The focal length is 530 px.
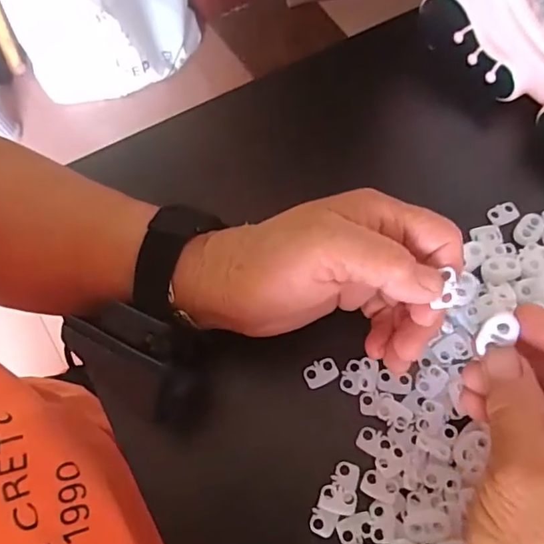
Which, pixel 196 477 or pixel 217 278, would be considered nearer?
pixel 217 278

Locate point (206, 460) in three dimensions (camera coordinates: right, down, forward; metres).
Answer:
(-0.076, 0.221, 0.609)

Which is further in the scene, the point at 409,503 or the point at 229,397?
the point at 229,397

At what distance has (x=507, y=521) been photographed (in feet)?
0.579

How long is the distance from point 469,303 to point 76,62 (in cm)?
130.5

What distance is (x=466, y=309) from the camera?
0.963 feet

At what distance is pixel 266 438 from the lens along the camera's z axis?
61.0cm

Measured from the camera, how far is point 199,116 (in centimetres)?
38.3

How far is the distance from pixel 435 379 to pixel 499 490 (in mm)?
102

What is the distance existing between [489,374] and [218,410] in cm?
45.1

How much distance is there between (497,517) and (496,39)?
287mm

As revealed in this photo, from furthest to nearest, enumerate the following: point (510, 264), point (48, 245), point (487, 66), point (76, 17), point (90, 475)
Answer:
point (76, 17), point (487, 66), point (510, 264), point (48, 245), point (90, 475)

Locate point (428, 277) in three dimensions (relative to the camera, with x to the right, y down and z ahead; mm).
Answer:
(67, 2, 223)

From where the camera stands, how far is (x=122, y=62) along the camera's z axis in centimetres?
131.0

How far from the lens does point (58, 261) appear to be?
268 mm

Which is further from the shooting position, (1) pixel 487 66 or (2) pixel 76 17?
(2) pixel 76 17

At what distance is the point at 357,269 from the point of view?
21.5 cm

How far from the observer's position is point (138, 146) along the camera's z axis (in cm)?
38.1

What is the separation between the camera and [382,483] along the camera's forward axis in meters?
0.260

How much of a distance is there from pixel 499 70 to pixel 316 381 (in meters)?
0.231

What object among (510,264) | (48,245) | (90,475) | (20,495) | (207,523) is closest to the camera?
(20,495)

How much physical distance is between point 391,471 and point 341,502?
30 millimetres

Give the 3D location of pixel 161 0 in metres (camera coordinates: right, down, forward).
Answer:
(-0.282, -0.694, 1.404)
